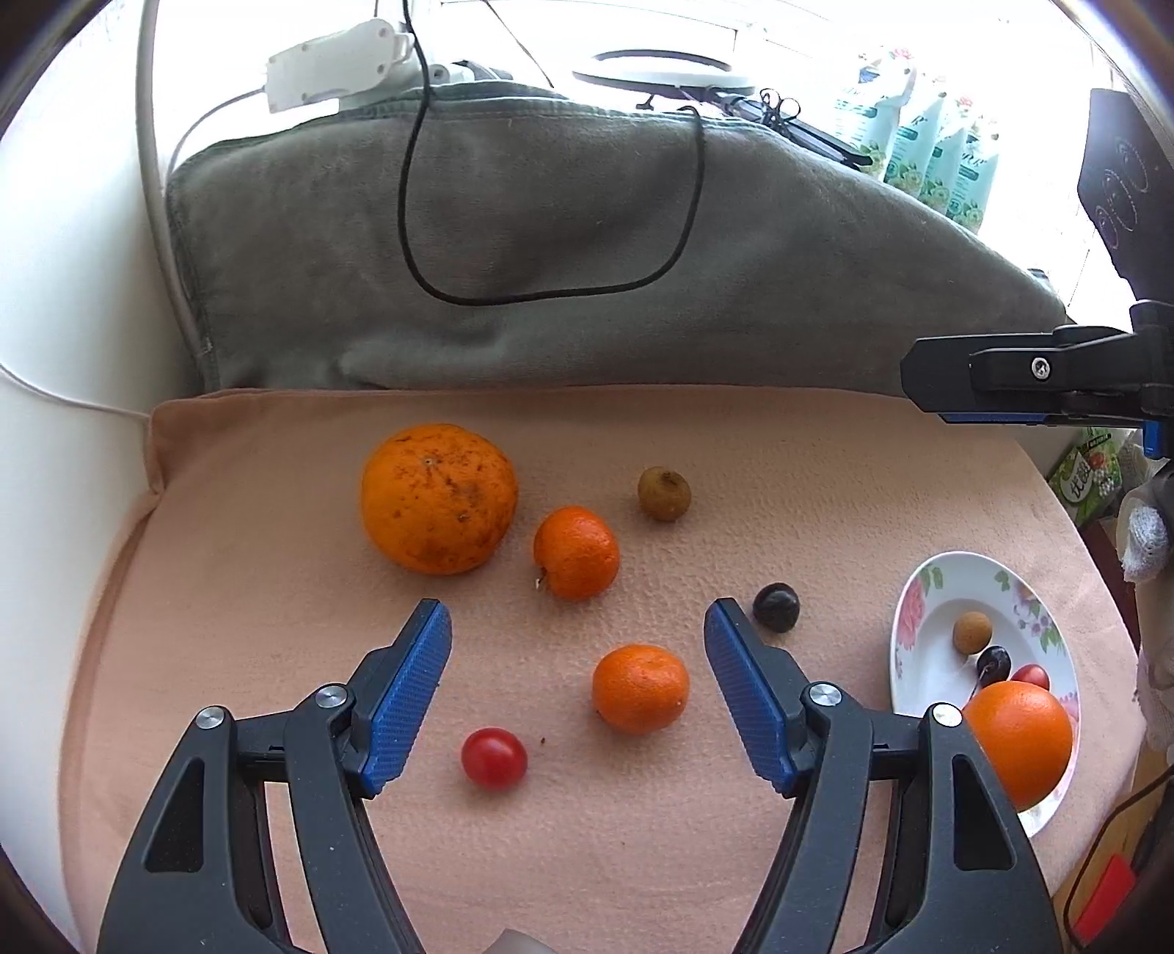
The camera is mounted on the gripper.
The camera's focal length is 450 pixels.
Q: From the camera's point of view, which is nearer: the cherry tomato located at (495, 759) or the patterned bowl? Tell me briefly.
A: That would be the cherry tomato.
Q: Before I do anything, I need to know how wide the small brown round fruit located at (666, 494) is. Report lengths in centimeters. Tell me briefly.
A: That'd be about 2.8 cm.
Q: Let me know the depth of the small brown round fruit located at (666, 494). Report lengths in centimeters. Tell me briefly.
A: It's roughly 22.5 cm from the lens.
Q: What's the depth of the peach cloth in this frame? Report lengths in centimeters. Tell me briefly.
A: It's 18.3 cm away.
